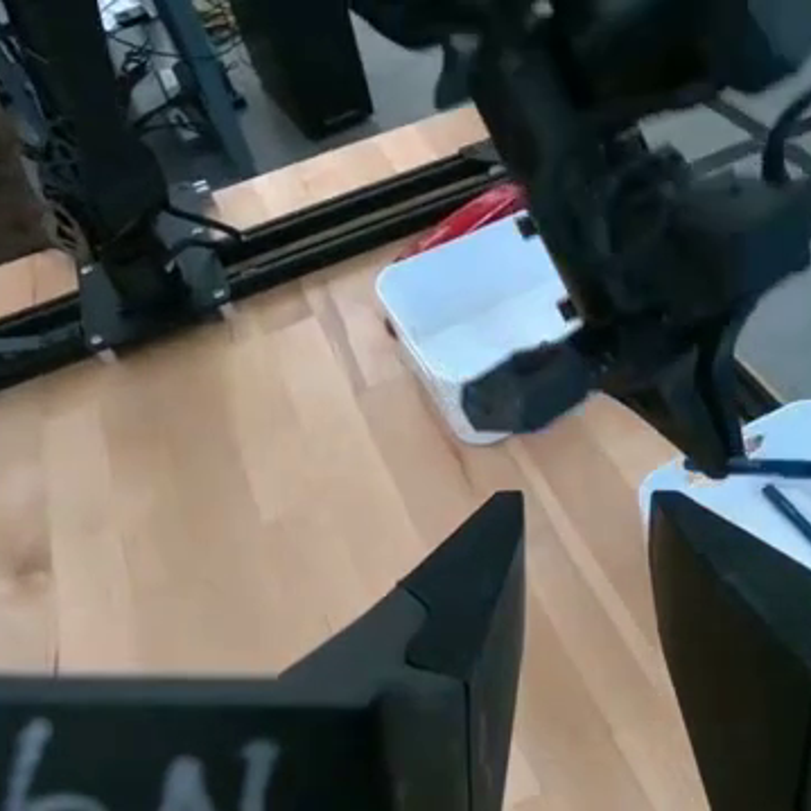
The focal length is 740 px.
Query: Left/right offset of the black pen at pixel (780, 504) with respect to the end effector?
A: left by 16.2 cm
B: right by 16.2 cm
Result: B
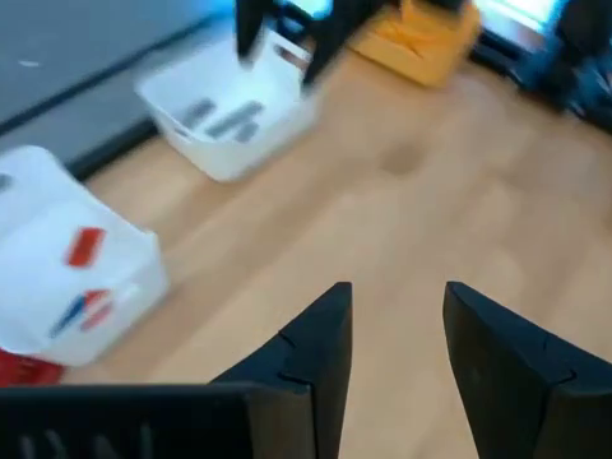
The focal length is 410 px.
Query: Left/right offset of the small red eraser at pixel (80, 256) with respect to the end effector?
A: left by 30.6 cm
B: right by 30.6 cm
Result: A
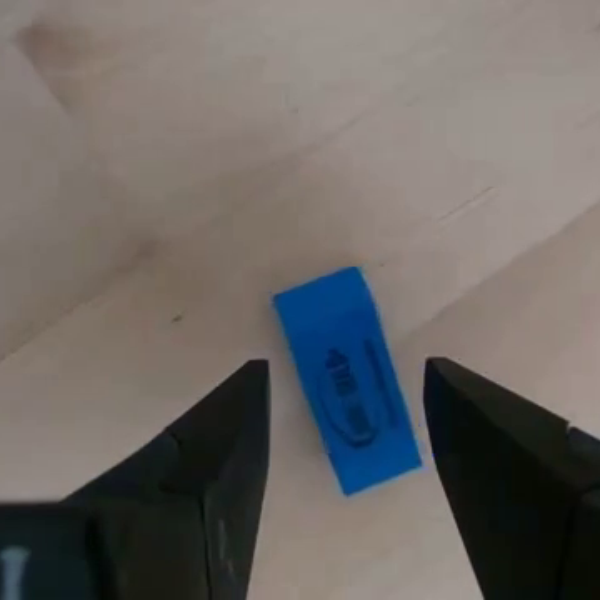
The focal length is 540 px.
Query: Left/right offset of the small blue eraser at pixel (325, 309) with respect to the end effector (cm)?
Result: Left by 0.5 cm.
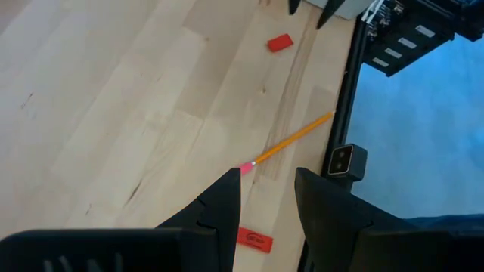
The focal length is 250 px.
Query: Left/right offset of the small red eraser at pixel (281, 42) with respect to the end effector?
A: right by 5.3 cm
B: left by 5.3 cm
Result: A
